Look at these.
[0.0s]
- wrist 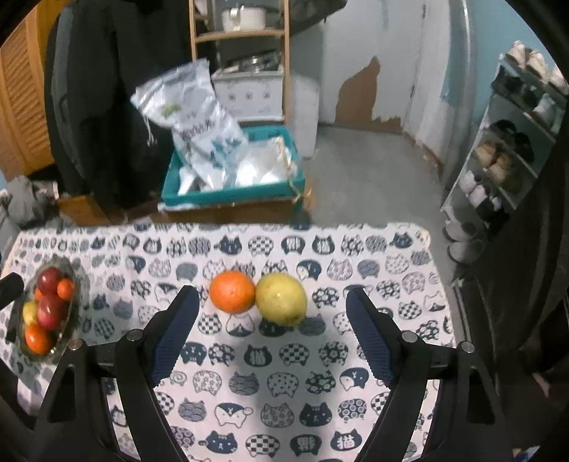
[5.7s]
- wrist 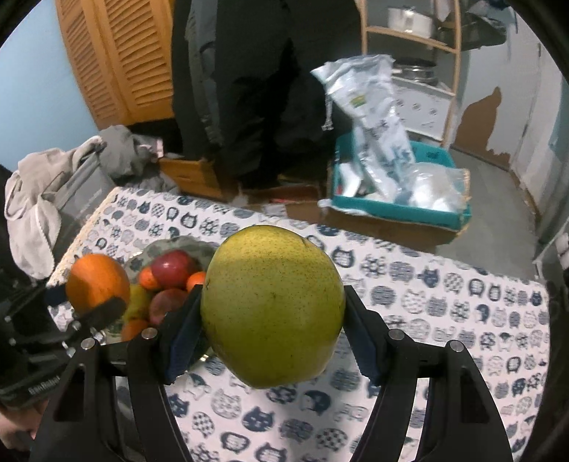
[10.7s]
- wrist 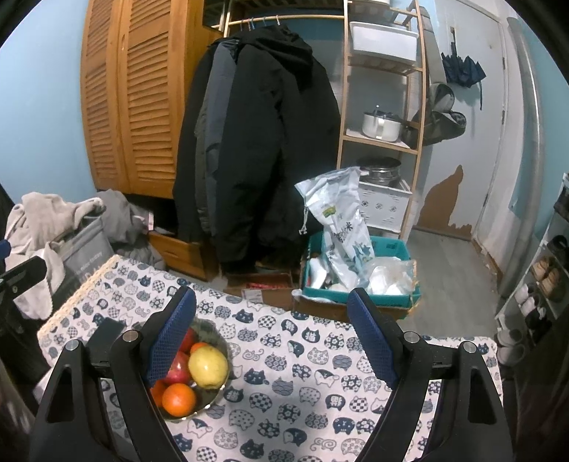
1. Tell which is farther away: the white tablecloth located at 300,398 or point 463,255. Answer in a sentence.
Comparing point 463,255 and the white tablecloth located at 300,398, the more distant object is point 463,255.
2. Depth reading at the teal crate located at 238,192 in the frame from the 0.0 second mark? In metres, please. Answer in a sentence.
The image puts the teal crate located at 238,192 in the frame from the 0.0 second mark at a depth of 0.503 m.
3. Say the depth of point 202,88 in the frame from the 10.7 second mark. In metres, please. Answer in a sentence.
Relative to the camera, point 202,88 in the frame from the 10.7 second mark sits at a depth of 0.567 m.
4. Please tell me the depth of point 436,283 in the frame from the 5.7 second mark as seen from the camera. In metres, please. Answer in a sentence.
Point 436,283 in the frame from the 5.7 second mark has a depth from the camera of 0.294 m.
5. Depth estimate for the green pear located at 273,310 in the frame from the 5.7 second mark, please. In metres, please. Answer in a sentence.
Relative to the camera, the green pear located at 273,310 in the frame from the 5.7 second mark sits at a depth of 0.084 m.
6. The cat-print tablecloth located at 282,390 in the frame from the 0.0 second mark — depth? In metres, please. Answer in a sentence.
From the look of it, the cat-print tablecloth located at 282,390 in the frame from the 0.0 second mark is 0.241 m from the camera.
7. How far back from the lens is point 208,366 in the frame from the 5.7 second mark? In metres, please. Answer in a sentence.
Point 208,366 in the frame from the 5.7 second mark has a depth from the camera of 0.256 m.
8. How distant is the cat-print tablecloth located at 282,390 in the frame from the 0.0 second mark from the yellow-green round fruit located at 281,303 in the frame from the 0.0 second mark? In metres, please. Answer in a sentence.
distance from the yellow-green round fruit located at 281,303 in the frame from the 0.0 second mark to the cat-print tablecloth located at 282,390 in the frame from the 0.0 second mark is roughly 0.121 m
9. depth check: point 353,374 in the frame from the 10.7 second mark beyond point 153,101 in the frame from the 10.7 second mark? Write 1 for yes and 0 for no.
0
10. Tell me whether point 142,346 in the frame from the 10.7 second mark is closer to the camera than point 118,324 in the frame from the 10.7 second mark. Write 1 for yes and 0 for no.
1
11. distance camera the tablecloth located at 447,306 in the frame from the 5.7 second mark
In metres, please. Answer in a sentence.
The distance from the camera to the tablecloth located at 447,306 in the frame from the 5.7 second mark is 0.275 m.
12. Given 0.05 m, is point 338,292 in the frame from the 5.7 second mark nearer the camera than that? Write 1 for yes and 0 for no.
0
